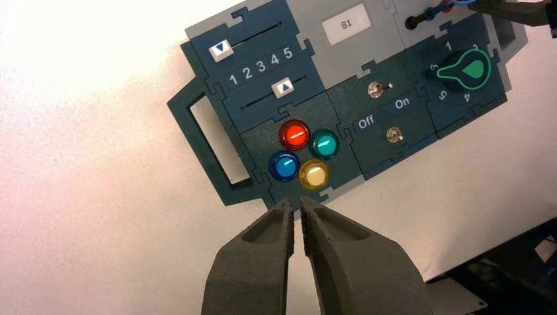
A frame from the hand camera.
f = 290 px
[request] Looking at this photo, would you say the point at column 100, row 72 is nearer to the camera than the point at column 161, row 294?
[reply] yes
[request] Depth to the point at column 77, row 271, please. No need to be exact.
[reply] 36 centimeters
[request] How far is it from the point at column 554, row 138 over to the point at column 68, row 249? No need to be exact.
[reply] 73 centimeters
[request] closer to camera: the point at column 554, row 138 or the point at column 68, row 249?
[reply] the point at column 68, row 249
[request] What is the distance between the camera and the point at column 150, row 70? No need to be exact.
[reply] 34 centimeters
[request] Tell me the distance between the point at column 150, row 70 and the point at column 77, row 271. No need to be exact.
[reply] 27 centimeters
